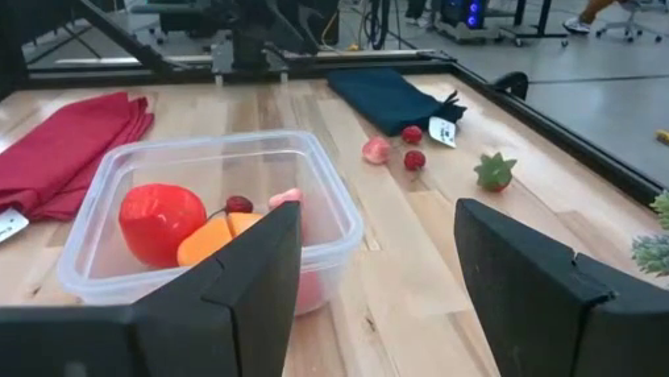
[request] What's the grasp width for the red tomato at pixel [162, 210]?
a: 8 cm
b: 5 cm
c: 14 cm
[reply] b
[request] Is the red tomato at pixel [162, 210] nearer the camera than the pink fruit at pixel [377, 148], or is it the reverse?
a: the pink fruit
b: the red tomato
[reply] b
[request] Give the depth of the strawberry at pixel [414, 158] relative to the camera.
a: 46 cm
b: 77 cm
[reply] a
